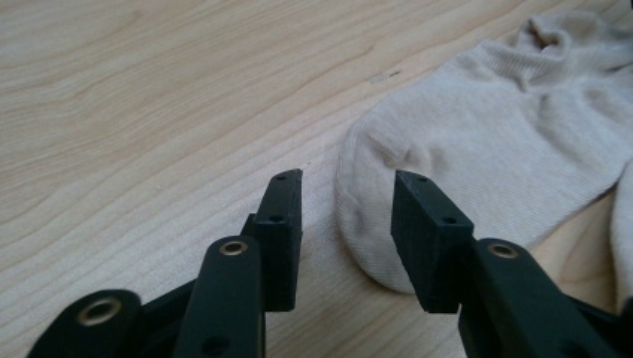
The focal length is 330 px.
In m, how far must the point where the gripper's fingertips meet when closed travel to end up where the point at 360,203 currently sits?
0.009

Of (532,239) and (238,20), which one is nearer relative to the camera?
(532,239)

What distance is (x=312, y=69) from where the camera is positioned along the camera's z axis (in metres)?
0.16

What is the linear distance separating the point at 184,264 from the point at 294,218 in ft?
0.18

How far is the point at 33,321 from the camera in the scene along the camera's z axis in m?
0.10

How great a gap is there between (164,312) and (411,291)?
76 mm

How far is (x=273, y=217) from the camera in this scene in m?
0.07

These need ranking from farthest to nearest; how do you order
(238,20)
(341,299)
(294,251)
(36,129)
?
(238,20)
(36,129)
(341,299)
(294,251)

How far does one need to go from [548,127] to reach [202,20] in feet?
0.59

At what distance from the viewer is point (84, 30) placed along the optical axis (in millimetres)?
173

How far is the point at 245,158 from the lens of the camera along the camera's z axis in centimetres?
13.4

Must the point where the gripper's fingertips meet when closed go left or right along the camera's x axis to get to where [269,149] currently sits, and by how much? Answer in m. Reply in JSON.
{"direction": "left", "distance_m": 0.029}

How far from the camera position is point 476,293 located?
6.5 cm

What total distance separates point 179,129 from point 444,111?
0.12 metres

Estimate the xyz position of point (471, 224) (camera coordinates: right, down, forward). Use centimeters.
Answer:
(3.3, 1.0, 7.0)

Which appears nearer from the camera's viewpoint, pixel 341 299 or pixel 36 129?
pixel 341 299

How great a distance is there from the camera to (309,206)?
0.405 ft

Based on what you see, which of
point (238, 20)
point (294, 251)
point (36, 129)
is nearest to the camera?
point (294, 251)

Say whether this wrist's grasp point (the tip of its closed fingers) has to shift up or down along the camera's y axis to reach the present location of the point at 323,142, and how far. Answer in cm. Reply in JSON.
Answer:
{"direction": "up", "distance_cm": 2.3}

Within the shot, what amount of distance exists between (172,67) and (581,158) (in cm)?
18.7

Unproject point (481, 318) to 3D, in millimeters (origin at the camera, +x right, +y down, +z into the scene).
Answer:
(32, 27, 62)

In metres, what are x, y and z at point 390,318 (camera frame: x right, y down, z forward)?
(0.024, 0.045, 0.104)

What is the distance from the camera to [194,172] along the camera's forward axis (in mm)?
131

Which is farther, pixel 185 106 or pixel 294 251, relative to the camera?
pixel 185 106

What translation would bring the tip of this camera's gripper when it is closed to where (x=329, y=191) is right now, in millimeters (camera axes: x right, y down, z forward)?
(-5, -3, 11)

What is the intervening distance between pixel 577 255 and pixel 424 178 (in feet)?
0.23

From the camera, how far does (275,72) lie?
15.8 cm
